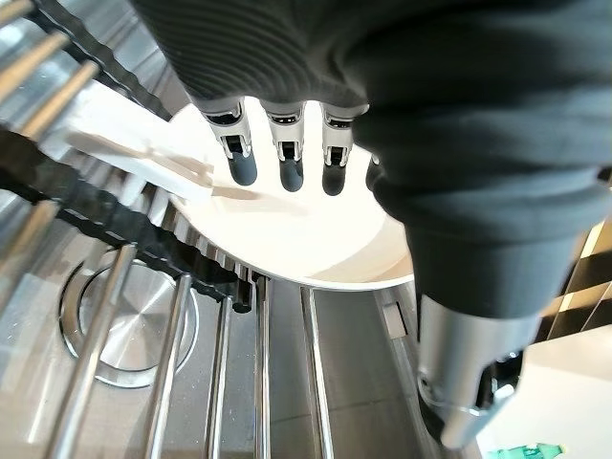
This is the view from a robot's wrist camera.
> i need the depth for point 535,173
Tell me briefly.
Roughly 49 mm.
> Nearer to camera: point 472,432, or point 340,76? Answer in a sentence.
Point 340,76 is nearer.
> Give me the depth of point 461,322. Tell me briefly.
Around 67 mm.
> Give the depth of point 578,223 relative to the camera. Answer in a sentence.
The camera is 53 mm from point 578,223.
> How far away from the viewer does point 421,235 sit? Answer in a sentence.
I'd say 63 mm.
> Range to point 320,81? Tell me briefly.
Roughly 74 mm.
